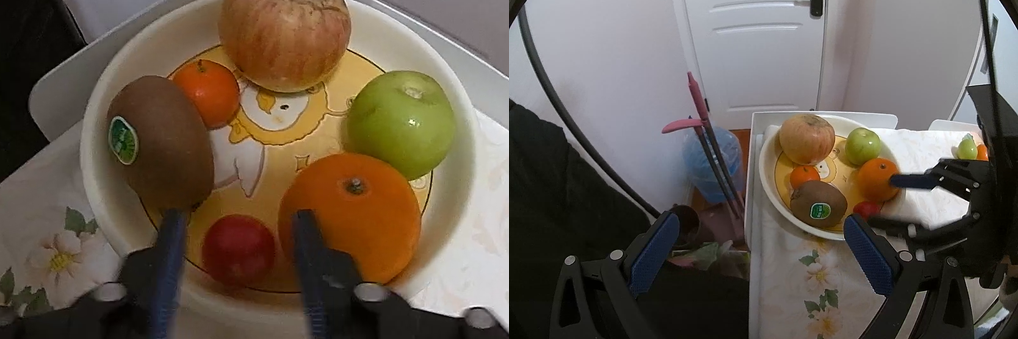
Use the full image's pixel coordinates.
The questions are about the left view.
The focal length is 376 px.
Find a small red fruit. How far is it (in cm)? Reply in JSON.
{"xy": [238, 246], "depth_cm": 13.7}
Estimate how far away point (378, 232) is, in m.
0.120
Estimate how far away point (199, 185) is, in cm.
15.7
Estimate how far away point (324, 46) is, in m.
0.172
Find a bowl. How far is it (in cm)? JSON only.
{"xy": [457, 199], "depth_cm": 14.6}
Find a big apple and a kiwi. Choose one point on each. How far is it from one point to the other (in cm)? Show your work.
Big apple: pixel (284, 27), depth ~ 16.6 cm
Kiwi: pixel (165, 146), depth ~ 15.0 cm
Gap in the image plane ~ 7.3 cm
Depth gap = 16.6 - 15.0 = 1.6 cm
Straight-line distance = sqrt(gap in the image plane**2 + depth gap**2) = sqrt(7.3**2 + 1.6**2) = 7.5 cm
